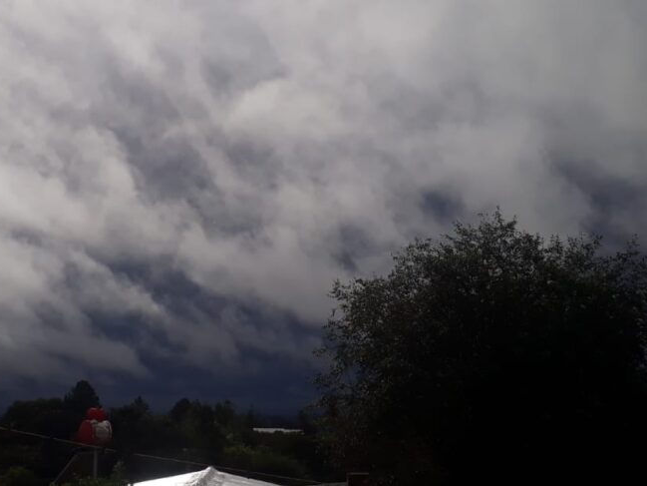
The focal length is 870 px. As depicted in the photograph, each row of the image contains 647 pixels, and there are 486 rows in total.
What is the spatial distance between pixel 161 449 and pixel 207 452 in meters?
2.63

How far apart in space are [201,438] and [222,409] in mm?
15768

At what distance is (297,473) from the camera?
44.0 meters

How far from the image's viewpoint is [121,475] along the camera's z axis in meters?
22.5

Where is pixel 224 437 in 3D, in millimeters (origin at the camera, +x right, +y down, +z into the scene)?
(-6550, 12910, 57856)

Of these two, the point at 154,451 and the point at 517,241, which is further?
the point at 154,451

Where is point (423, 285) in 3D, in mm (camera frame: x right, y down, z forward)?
(2629, 1132, 22992)

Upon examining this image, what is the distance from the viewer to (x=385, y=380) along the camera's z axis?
21739mm

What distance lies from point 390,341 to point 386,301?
53.5 inches

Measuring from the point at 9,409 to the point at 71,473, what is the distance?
2679cm

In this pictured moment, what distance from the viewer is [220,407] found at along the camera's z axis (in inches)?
2802

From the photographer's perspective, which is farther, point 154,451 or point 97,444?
point 154,451

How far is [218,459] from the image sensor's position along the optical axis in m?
48.4

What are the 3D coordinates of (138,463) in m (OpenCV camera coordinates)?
(-9.42, 11.20, 44.29)

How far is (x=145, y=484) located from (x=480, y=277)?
9697mm

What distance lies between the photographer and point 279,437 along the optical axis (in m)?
56.9

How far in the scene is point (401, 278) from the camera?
77.1 ft

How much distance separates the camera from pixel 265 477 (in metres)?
35.8

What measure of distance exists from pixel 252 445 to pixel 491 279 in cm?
3682

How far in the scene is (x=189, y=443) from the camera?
53164 mm

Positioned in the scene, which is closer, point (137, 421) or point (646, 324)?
point (646, 324)
